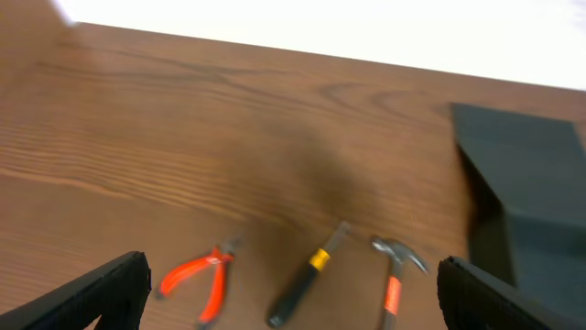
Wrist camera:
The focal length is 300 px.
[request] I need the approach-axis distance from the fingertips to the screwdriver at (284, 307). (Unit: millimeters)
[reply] about 145 mm
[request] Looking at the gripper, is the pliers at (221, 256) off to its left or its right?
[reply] left
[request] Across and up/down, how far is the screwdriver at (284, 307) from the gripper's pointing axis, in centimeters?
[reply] left 1.1 cm, down 20.1 cm
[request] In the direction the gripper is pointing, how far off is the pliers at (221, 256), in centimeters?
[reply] about 19.6 cm
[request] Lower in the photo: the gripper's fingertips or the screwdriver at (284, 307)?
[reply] the screwdriver at (284, 307)
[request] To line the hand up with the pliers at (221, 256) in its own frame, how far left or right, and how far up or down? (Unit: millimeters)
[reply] left 87 mm, down 177 mm
